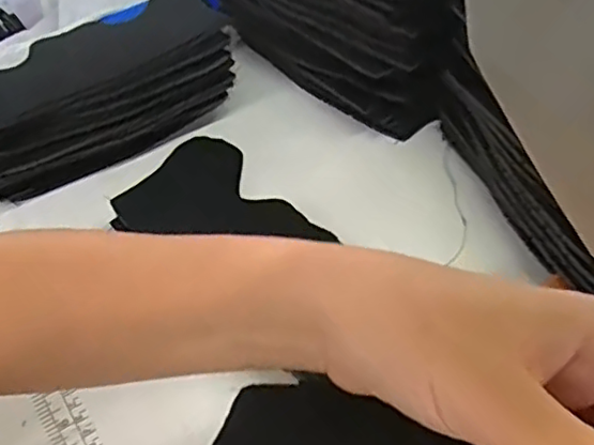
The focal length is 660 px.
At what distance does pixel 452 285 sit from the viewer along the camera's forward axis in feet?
0.638

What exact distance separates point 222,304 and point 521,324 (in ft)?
0.310

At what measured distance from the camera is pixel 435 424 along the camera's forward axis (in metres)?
0.182

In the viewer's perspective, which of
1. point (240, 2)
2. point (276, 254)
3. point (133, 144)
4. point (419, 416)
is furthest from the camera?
point (240, 2)

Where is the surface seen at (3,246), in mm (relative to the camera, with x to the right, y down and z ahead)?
(-130, 11, 277)

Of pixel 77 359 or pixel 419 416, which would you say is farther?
pixel 77 359

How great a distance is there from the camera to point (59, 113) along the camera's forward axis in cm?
44.4

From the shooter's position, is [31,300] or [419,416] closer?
[419,416]

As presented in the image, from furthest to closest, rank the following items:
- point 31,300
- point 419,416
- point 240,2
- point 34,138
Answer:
point 240,2 → point 34,138 → point 31,300 → point 419,416

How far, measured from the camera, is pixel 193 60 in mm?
478

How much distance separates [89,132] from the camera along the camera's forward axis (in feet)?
1.535

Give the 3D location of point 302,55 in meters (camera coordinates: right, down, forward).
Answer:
(0.003, -0.143, 0.567)

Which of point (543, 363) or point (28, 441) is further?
point (28, 441)

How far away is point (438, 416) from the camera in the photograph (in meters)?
0.182

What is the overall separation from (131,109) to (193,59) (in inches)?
2.32

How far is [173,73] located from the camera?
0.474 meters

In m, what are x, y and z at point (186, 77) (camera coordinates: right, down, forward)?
(-0.082, -0.108, 0.484)

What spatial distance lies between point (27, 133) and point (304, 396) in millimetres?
306

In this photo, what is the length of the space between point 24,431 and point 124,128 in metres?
0.229

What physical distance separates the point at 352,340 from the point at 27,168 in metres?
0.352

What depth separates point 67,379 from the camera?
28.5 cm

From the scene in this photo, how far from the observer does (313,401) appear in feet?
0.782

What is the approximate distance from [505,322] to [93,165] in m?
0.394
